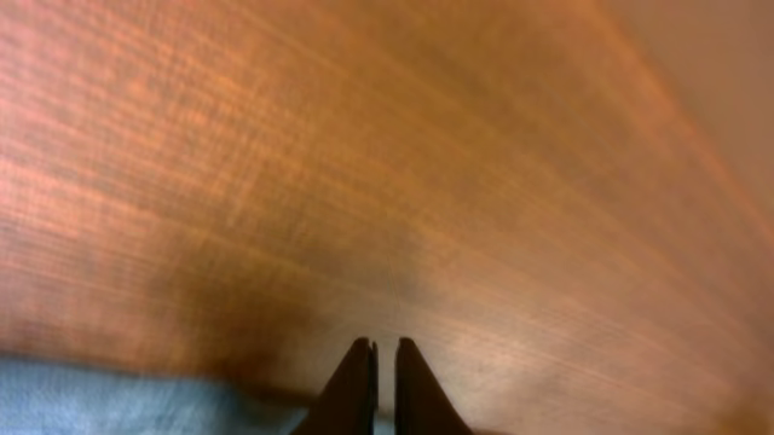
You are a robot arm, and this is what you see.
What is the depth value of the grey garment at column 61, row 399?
7.7 cm

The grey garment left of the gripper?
yep

